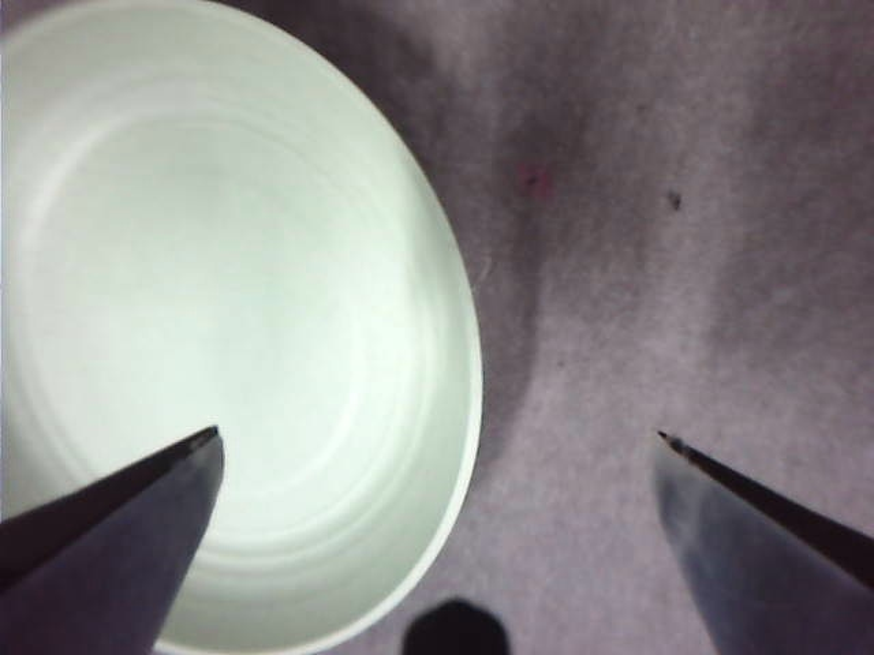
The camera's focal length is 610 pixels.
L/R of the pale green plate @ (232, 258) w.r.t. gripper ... left
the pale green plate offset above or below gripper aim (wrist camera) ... up 19 millimeters
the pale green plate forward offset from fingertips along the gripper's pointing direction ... 85 millimeters
